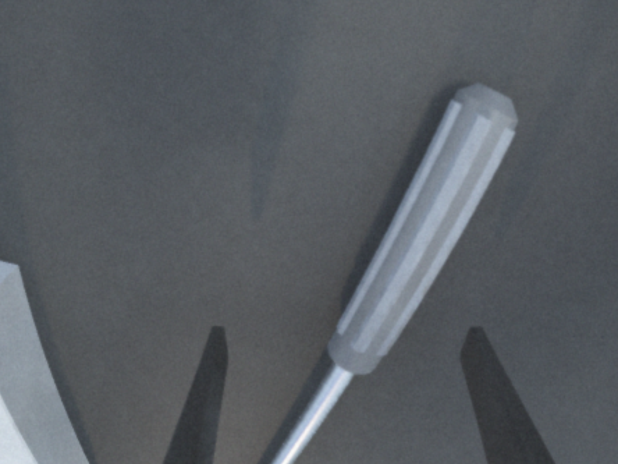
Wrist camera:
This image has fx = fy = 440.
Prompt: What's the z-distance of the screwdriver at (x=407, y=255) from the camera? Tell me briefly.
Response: Maybe 82 mm.

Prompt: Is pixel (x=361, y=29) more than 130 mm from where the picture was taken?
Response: no

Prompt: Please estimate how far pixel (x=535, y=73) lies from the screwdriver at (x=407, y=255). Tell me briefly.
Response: ~46 mm

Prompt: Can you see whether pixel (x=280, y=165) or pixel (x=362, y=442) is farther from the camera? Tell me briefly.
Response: Pixel (x=362, y=442), it's more distant.

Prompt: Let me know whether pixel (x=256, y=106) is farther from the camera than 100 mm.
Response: no

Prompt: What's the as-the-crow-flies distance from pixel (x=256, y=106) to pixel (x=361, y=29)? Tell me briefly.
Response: Somewhere around 25 mm.

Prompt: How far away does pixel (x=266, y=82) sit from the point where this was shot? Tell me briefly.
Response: Maybe 80 mm.

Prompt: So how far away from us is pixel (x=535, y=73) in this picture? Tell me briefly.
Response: Its depth is about 77 mm.

